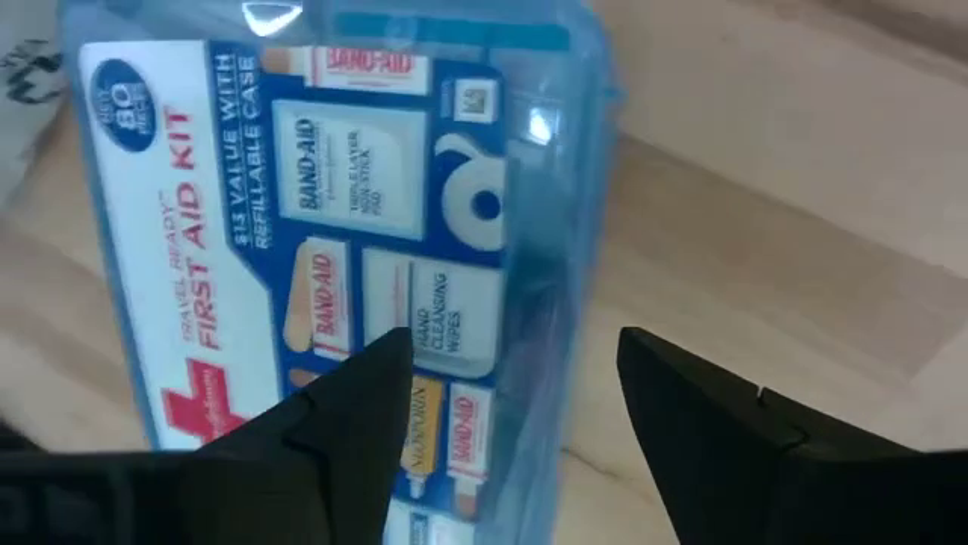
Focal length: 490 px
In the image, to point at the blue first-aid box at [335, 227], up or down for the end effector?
Aiming the end effector at the blue first-aid box at [335, 227] requires, in the camera image, a move up.
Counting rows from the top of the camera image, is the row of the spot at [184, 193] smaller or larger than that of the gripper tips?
The row number is smaller for the spot at [184, 193].
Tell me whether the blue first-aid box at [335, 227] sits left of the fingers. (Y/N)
Y
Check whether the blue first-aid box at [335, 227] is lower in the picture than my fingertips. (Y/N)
N.
